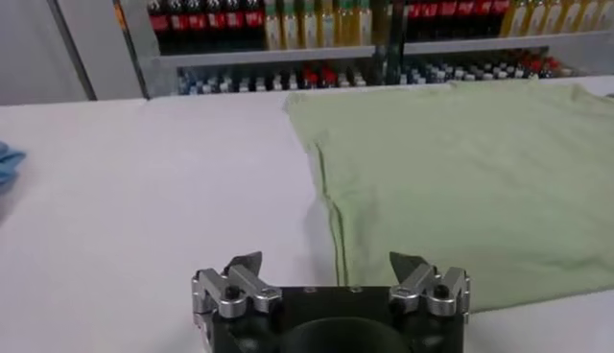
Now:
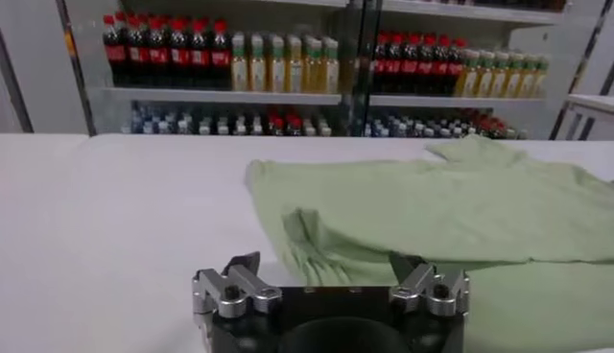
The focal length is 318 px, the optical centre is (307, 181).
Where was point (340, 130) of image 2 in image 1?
[374, 83]
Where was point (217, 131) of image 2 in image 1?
[255, 90]
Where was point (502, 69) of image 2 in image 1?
[557, 0]
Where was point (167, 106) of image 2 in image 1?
[209, 71]
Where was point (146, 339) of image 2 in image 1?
[203, 242]
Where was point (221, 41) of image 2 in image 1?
[253, 1]
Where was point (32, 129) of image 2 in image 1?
[95, 98]
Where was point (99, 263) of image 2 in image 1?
[166, 194]
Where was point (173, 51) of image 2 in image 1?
[209, 16]
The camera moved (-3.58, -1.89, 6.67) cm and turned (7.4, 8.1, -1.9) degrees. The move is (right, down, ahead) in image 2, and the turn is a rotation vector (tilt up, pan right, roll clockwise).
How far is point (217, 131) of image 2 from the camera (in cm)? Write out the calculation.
Same point in image 1: (255, 90)
Lens distortion: small
Corrected for the turn = (255, 90) rotated by (-7.4, -8.1, 1.9) degrees = (212, 129)
Shift in x = 212 - 217 = -5 px, too small to triangulate
Depth: about 132.8 cm
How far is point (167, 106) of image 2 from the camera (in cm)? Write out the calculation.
Same point in image 1: (209, 71)
Lens distortion: small
Corrected for the turn = (209, 71) rotated by (-7.4, -8.1, 1.9) degrees = (165, 107)
Shift in x = 165 - 167 = -2 px, too small to triangulate
Depth: about 142.7 cm
